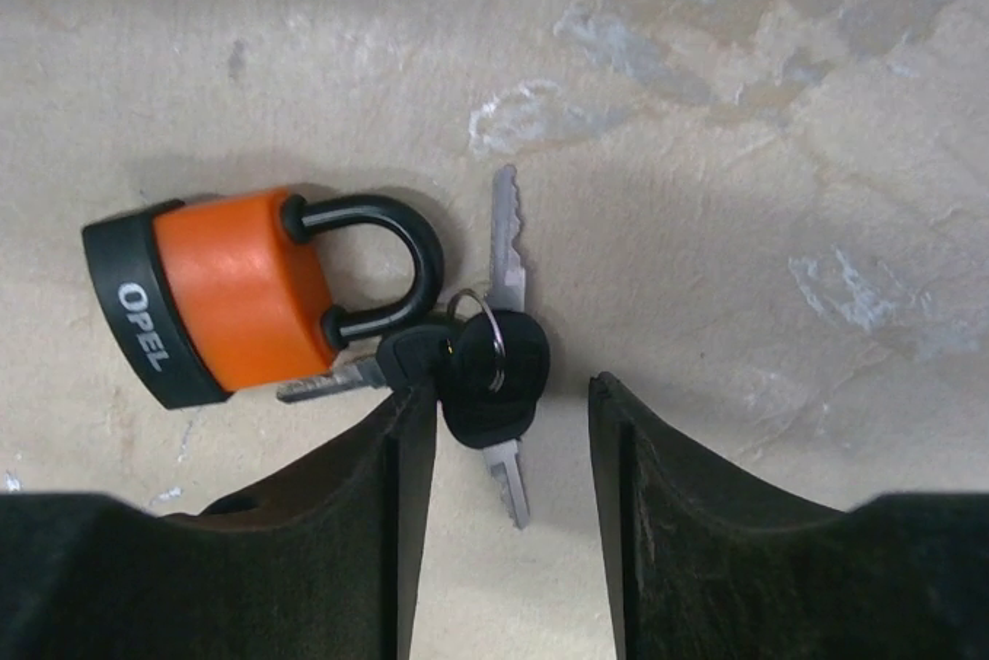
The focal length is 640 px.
> Tell me the distance between the padlock near (226, 321) and the small key near (410, 357). Use meters. Reply in plain English.
Straight-line distance, the padlock near (226, 321) to the small key near (410, 357): 0.040m.
> From the camera, how far is the padlock? Use meters. Use a full sentence.
As far as I can tell, the padlock is 0.133m from the camera.
> How wide is the padlock where the fingers would close on it? Use meters. Use a full sentence.
The estimated width of the padlock is 0.041m.
> Tell me the actual length of the padlock. Use meters. Use a full sentence.
Taking its longest dimension, the padlock measures about 0.072m.
